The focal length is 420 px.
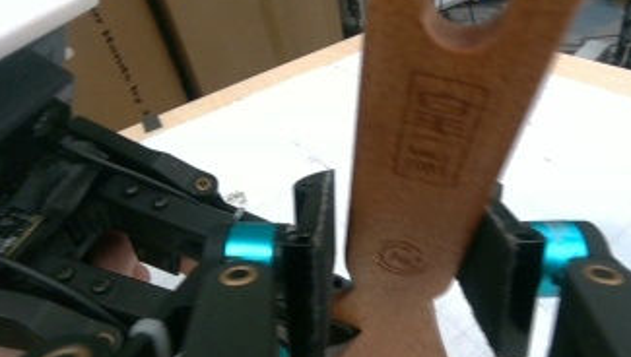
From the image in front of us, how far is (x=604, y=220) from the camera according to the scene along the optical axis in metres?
0.256

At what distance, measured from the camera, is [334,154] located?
380mm

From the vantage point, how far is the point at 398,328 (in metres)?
0.106

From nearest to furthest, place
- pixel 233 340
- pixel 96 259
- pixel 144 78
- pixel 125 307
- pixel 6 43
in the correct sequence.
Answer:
pixel 233 340 < pixel 6 43 < pixel 125 307 < pixel 96 259 < pixel 144 78

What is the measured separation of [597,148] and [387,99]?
316 millimetres

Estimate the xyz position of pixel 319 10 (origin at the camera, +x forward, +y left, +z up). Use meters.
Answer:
(1.939, -0.023, 0.764)

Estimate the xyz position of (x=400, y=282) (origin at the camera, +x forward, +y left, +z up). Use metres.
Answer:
(0.098, -0.020, -0.025)

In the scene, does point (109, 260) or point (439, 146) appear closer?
point (439, 146)

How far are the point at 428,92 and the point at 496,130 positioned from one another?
0.014 metres

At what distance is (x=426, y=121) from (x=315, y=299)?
3.9 cm

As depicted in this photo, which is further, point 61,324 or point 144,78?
point 144,78

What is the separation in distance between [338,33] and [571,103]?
5.894 feet

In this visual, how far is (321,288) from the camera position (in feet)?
0.263

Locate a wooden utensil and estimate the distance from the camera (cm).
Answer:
[424, 152], 7.6 cm

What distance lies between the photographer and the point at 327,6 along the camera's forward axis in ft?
6.413

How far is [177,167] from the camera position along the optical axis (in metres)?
0.150

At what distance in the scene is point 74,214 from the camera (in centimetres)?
13.6

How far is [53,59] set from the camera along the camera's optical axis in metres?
0.124
